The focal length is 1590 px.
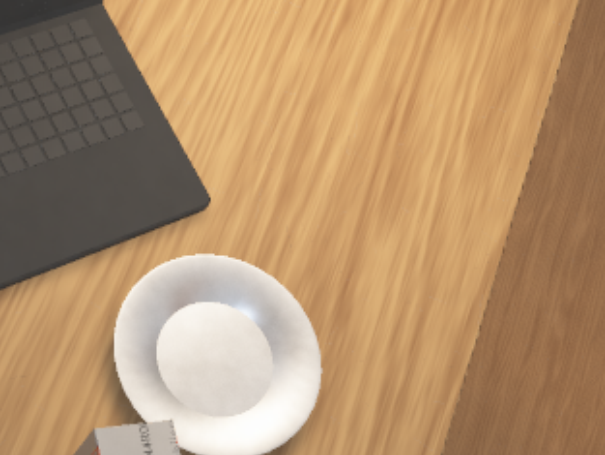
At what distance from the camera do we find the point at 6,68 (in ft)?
4.32

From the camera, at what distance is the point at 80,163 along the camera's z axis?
51.36 inches

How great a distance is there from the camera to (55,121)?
51.65 inches

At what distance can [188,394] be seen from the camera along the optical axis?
1.26 metres

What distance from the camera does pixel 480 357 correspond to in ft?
7.52

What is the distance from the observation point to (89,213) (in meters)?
1.29
